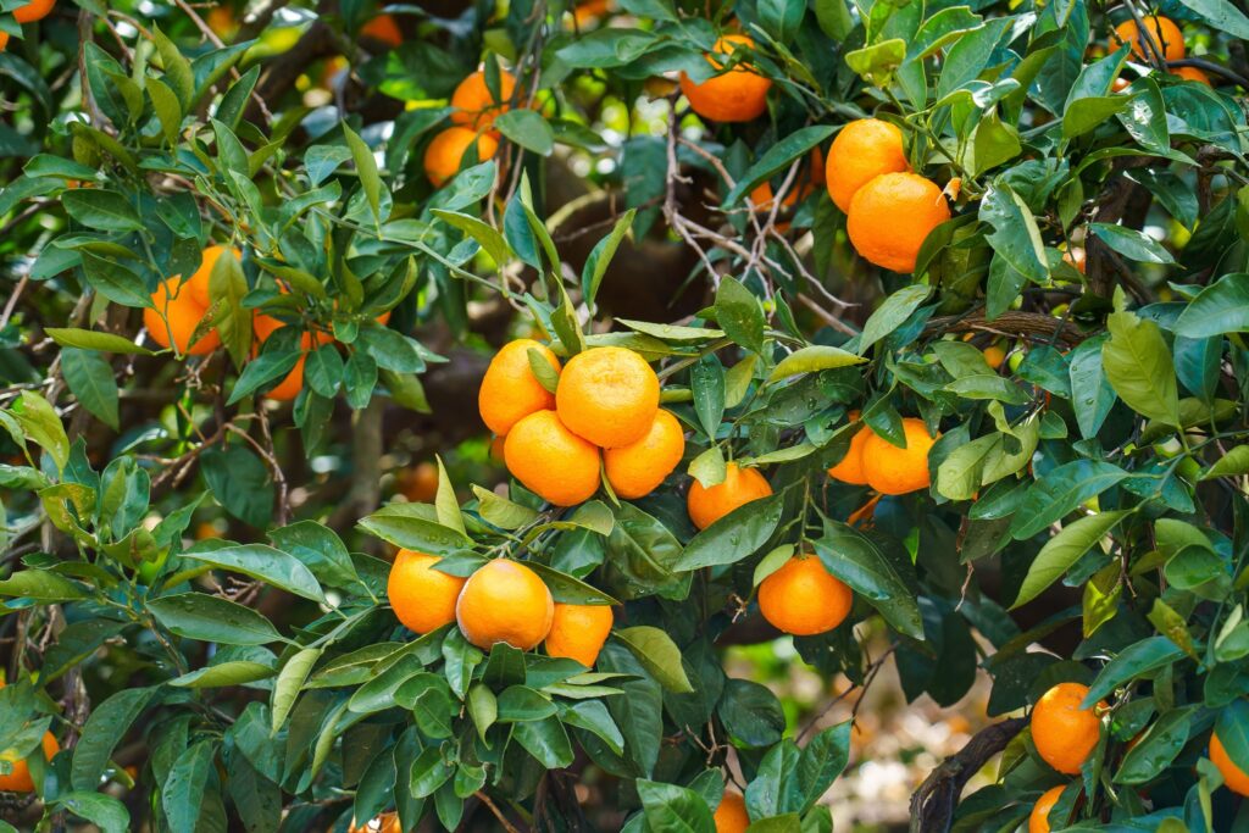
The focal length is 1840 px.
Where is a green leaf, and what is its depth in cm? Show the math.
Pixel: (212, 620)
Edge pixels: (148, 606), (279, 634)
Apparent span = √((279 - 148)² + (634 - 606)²) = 134 px
Physical span ≈ 8.8 cm
Distance from the camera = focal length · physical span / apparent span = 1840 · 8.8 / 134 = 120.8 cm
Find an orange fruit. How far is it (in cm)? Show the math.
Pixel: (609, 396)
Edge pixels: (560, 377), (655, 414)
Apparent span = √((655 - 560)² + (414 - 377)²) = 102 px
Physical span ≈ 6.1 cm
Distance from the camera = focal length · physical span / apparent span = 1840 · 6.1 / 102 = 110.0 cm
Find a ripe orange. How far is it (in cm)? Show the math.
Pixel: (894, 218)
Edge pixels: (860, 254), (932, 181)
Apparent span = √((932 - 860)² + (254 - 181)²) = 103 px
Physical span ≈ 6.6 cm
Distance from the camera = focal length · physical span / apparent span = 1840 · 6.6 / 103 = 117.9 cm
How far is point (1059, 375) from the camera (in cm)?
113.8
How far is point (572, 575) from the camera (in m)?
1.123
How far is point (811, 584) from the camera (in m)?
1.208
